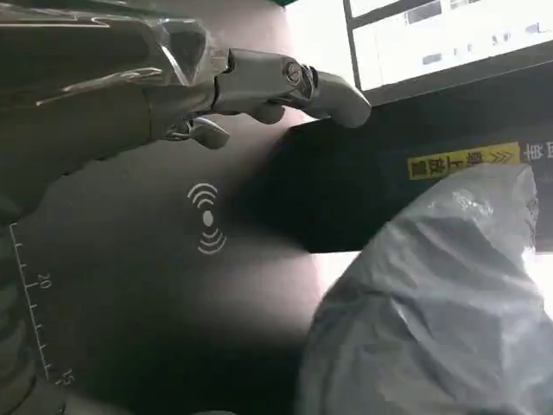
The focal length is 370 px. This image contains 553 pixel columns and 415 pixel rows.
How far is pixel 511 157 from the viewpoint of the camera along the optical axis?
11.80 inches

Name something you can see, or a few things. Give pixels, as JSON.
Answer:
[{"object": "parcel", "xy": [442, 303]}]

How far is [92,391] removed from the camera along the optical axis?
172 mm

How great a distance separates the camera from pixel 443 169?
1.065ft

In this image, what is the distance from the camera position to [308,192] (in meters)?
0.391

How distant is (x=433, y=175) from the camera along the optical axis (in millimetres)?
329

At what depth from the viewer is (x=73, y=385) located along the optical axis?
16.6 centimetres
